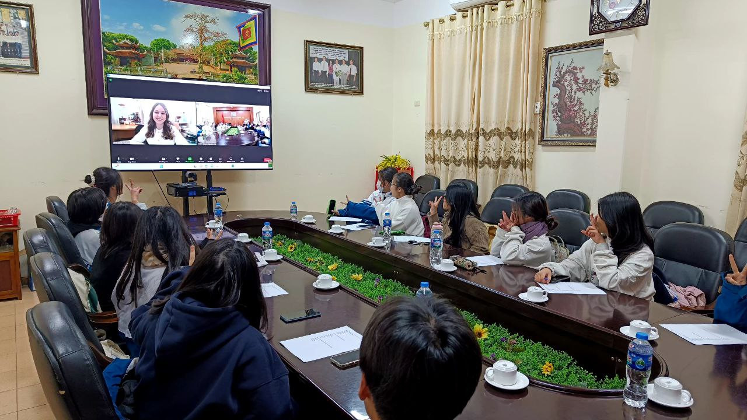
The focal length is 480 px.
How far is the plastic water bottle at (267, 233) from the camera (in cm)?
338.3
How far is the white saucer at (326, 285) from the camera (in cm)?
236.1
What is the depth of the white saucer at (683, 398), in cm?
131.4
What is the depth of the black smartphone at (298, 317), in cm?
197.9
